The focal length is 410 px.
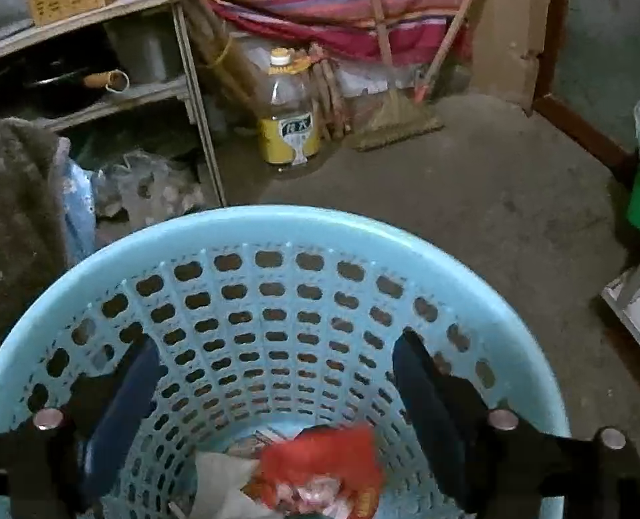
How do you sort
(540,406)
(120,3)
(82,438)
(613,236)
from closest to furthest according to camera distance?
(82,438) → (540,406) → (120,3) → (613,236)

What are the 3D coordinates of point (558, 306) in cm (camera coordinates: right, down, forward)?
(52.1, 10.9, 78.8)

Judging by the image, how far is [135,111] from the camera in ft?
2.923

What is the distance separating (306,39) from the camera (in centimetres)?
109.5

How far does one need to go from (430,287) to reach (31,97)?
32.32 inches

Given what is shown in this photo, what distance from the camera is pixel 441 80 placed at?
1327 millimetres

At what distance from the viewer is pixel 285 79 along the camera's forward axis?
938mm

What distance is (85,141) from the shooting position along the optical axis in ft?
2.788

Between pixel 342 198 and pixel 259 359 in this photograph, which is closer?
pixel 259 359

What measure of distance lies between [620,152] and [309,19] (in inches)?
42.27

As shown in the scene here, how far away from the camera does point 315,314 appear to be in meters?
0.260

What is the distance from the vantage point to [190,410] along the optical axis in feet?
0.974

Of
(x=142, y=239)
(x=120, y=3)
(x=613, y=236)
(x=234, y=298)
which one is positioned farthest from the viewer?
(x=613, y=236)

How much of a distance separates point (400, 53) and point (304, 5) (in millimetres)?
370

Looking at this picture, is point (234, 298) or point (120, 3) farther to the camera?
point (120, 3)

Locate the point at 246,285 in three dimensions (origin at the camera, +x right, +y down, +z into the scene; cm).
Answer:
(-4.4, 1.6, 24.6)

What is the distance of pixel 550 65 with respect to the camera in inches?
45.67

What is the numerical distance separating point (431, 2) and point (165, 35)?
3.026ft

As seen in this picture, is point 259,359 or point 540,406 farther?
point 259,359

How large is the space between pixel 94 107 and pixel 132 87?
88 millimetres

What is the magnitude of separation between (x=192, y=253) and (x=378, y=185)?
884 millimetres

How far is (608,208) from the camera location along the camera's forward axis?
0.985 meters

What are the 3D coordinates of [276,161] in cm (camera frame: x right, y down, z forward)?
(-11.1, -25.5, 104.5)
